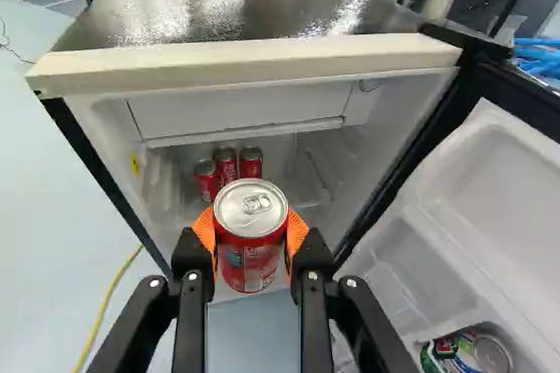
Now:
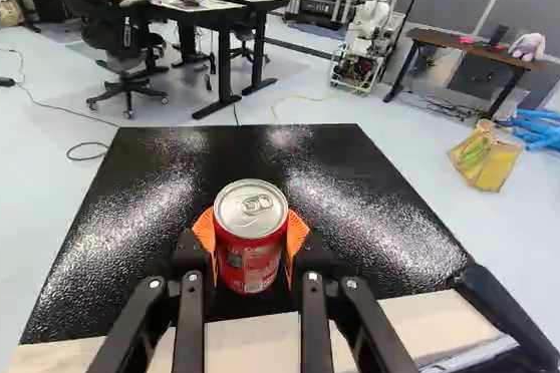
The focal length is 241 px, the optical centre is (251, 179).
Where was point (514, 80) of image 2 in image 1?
[510, 5]
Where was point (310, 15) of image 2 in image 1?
out of view
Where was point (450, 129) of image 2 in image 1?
hidden
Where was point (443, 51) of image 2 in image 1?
out of view
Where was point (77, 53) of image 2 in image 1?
[59, 13]
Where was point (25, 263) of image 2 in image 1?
[39, 193]
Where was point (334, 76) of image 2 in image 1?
hidden
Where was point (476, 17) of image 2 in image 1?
out of view
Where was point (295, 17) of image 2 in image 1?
out of view
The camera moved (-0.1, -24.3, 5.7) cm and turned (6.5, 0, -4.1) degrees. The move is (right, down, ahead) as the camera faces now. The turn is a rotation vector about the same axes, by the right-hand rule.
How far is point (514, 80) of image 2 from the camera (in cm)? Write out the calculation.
Match in image 1: (510, 5)
Lens distortion: too large to triangulate
Depth by eye: about 207.9 cm
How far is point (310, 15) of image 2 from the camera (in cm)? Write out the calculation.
Match in image 1: out of view, so can't triangulate
Depth by eye: about 524.3 cm
